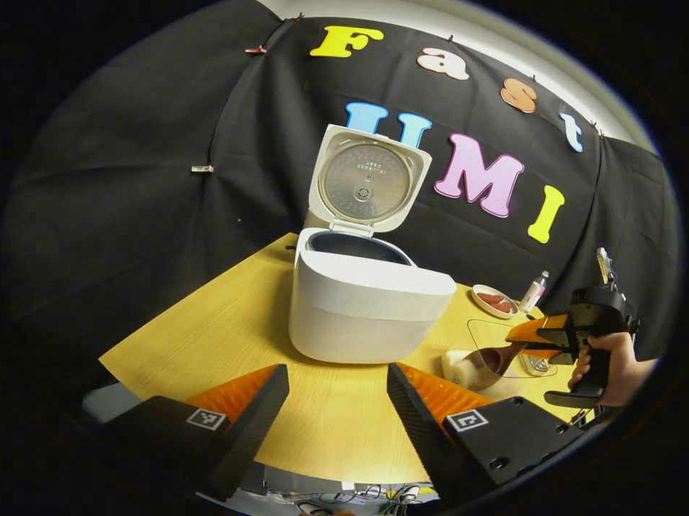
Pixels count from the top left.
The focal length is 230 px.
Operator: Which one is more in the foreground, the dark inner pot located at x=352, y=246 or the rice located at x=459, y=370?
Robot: the rice
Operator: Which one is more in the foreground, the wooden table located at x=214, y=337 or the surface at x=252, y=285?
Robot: the wooden table located at x=214, y=337
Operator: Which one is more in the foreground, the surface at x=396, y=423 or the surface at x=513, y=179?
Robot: the surface at x=396, y=423
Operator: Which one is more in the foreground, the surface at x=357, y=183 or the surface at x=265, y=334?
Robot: the surface at x=265, y=334
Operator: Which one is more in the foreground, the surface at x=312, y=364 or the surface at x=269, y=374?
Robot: the surface at x=269, y=374
